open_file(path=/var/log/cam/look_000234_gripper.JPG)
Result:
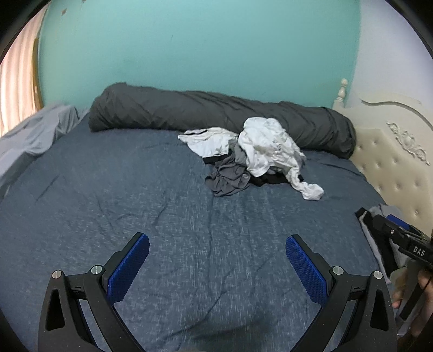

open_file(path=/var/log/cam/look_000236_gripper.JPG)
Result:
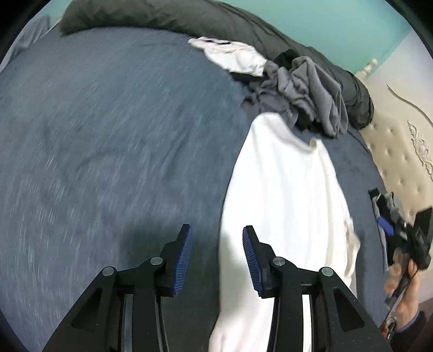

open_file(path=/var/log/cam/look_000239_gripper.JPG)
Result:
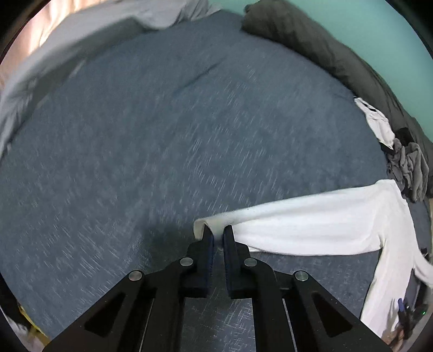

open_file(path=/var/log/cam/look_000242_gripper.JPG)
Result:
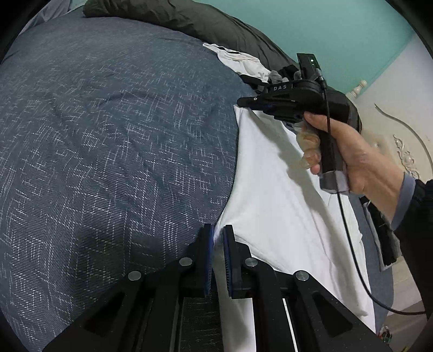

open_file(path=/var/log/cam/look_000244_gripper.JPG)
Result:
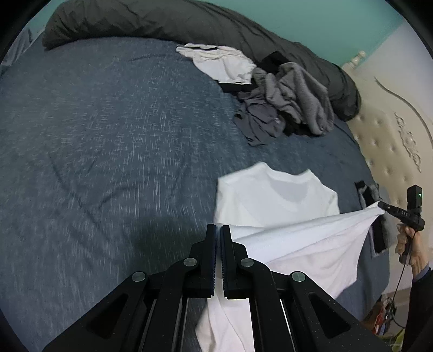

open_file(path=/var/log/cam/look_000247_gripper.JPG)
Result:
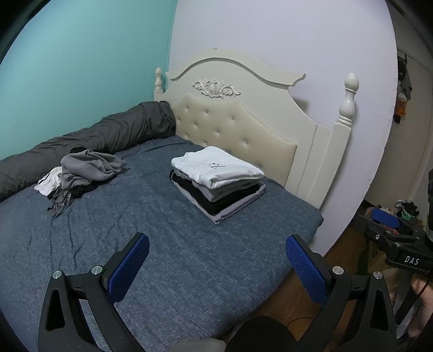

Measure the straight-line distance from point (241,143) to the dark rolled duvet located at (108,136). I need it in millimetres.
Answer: 772
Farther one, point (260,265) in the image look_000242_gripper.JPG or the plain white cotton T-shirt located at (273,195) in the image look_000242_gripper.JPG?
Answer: plain white cotton T-shirt located at (273,195) in the image look_000242_gripper.JPG
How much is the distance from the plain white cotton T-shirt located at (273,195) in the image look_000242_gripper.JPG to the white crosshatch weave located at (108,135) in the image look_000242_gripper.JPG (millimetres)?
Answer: 164
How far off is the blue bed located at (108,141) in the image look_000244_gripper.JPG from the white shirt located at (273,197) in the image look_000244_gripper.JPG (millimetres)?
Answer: 287
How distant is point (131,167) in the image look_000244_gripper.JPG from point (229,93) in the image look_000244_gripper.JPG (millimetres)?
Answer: 301
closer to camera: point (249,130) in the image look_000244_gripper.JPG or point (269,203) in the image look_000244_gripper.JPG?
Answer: point (269,203) in the image look_000244_gripper.JPG
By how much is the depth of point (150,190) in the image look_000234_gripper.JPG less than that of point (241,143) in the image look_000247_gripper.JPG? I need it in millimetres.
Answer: 263
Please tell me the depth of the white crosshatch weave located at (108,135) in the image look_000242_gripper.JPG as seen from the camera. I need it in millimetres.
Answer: 102
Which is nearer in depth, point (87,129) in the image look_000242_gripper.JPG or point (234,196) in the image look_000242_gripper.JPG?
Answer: point (87,129) in the image look_000242_gripper.JPG
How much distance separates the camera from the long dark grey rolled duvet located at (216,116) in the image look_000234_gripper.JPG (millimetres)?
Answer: 736
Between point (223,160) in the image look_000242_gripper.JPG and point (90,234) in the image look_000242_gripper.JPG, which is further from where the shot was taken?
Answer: point (223,160) in the image look_000242_gripper.JPG
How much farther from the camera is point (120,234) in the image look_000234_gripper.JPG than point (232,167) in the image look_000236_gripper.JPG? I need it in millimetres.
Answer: 122
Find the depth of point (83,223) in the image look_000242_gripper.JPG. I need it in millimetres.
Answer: 69
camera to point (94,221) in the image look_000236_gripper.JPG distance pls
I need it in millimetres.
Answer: 114
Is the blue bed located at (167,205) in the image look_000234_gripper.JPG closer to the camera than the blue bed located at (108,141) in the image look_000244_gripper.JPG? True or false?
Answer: false
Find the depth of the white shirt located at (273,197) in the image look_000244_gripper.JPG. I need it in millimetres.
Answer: 287
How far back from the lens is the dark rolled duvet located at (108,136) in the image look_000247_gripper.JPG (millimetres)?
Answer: 829
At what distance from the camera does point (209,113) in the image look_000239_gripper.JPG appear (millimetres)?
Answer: 235
